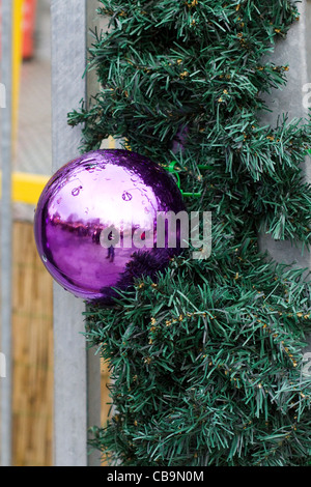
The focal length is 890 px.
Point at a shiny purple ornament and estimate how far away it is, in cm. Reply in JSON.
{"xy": [105, 223], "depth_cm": 84.5}
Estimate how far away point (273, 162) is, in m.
0.866
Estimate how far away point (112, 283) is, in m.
0.866
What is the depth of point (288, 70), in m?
0.938
